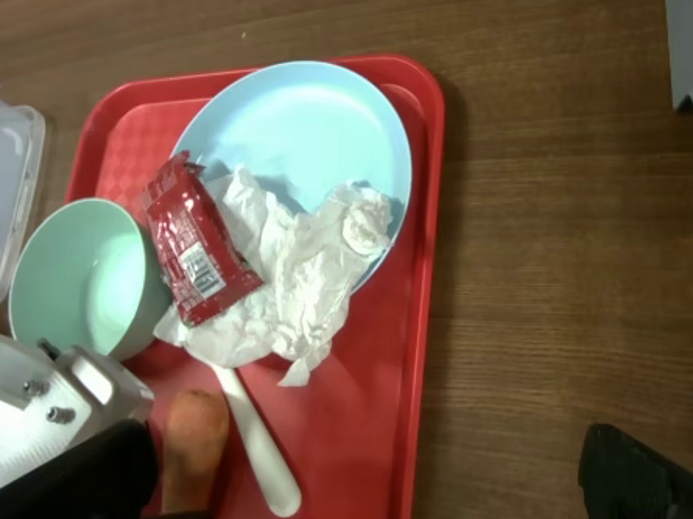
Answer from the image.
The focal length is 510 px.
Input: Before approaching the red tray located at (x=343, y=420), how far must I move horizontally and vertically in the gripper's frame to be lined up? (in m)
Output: Left 0.013 m / down 0.141 m.
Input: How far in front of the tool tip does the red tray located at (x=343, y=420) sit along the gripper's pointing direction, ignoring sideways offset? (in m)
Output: 0.164 m.
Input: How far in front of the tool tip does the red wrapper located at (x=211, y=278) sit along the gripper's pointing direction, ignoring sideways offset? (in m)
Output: 0.205 m.
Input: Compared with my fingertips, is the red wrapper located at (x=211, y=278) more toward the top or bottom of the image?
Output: Top.
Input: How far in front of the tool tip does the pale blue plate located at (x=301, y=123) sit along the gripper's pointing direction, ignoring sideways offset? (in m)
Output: 0.294 m.
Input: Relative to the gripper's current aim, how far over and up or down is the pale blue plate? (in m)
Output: Left 0.046 m / up 0.011 m.
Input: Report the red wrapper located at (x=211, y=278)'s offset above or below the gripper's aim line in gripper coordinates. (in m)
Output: Down 0.067 m.
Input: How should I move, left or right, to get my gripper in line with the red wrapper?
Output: Left.
